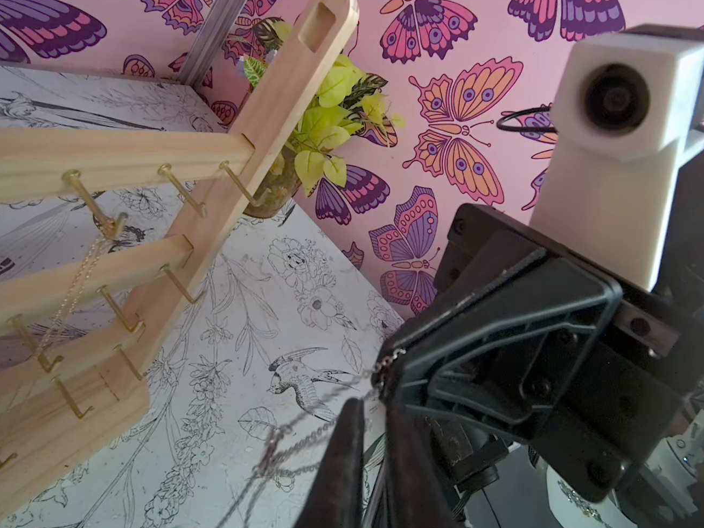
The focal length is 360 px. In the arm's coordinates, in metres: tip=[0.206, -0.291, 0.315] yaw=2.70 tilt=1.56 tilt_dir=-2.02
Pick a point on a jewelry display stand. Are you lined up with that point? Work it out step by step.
Jewelry display stand: pixel (46, 154)
Going straight down, the gripper lands: below the image
Offset right in the image: about -0.124 m
Offset up in the image: about 0.066 m
Image right, in the arm's axes = (cos(yaw), sin(yaw)) = (cos(2.70), sin(2.70)) = (-0.904, 0.427)
Image up, in the arm's axes = (-sin(yaw), cos(yaw)) = (-0.427, -0.904)
Move = offset right * image right + offset up * image up = -0.124 * (-0.904, 0.427) + 0.066 * (-0.427, -0.904) = (0.084, -0.113) m
Target = tip + move = (0.206, -0.291) + (0.084, -0.113) = (0.290, -0.404) m
Distance to move = sqrt(0.084^2 + (-0.113)^2) = 0.141 m
Lined up (within 0.02 m)? 0.141 >= 0.02, so no
